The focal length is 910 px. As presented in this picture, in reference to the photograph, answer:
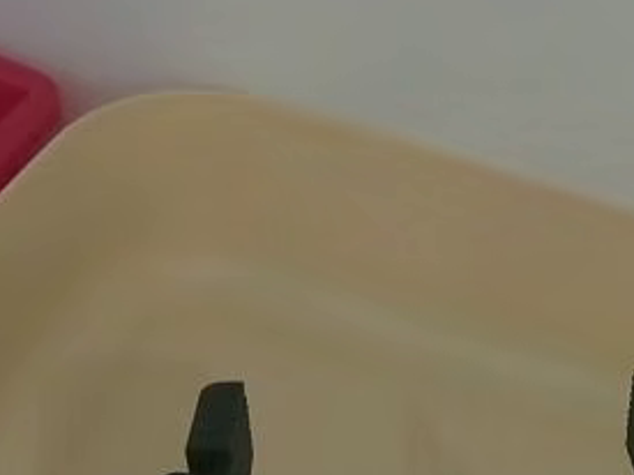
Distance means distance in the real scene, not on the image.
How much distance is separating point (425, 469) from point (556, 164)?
0.352 ft

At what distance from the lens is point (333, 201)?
0.308 meters

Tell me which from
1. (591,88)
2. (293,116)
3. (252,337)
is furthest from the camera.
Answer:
(252,337)

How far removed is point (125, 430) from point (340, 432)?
0.221 feet

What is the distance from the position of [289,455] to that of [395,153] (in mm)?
102

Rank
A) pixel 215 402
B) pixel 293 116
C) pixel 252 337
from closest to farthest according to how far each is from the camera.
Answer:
pixel 215 402 → pixel 293 116 → pixel 252 337

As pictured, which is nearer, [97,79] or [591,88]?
[591,88]

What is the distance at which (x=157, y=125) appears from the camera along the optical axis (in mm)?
300

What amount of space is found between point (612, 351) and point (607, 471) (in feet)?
0.136

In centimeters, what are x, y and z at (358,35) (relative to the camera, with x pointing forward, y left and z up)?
(27.7, -1.3, 6.2)

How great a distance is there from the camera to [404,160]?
29.2 centimetres

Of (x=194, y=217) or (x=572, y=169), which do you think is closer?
(x=572, y=169)

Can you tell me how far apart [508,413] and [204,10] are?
16.9 centimetres

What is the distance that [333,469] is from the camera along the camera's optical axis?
291 mm

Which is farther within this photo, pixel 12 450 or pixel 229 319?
pixel 229 319

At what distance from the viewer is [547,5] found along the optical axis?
251 millimetres

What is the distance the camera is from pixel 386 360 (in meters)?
0.320

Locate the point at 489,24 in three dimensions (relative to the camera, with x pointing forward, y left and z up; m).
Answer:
(0.261, -0.051, 0.063)

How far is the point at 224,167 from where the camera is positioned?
1.019 ft

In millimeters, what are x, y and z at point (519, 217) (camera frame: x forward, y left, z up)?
(294, -67, 7)

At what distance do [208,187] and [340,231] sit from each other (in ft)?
0.157

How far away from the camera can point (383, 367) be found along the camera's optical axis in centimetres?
31.8

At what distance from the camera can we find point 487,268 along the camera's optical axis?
310 mm
